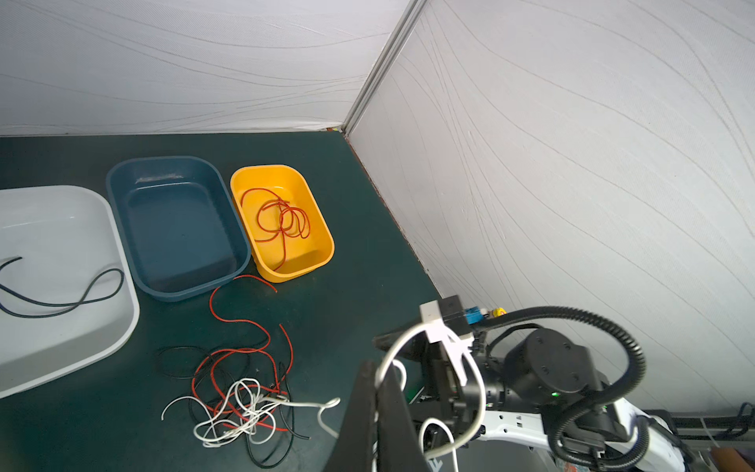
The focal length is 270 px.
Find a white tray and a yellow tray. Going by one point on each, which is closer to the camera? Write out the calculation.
White tray: pixel (59, 230), depth ≈ 40.4 cm
Yellow tray: pixel (308, 253), depth ≈ 61.2 cm
Comparison: 40.4 < 61.2
Answer: white tray
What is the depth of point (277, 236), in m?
0.59
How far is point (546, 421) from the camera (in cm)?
29.3
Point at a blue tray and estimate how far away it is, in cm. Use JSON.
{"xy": [177, 218], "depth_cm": 50.2}
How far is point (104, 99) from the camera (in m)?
0.48
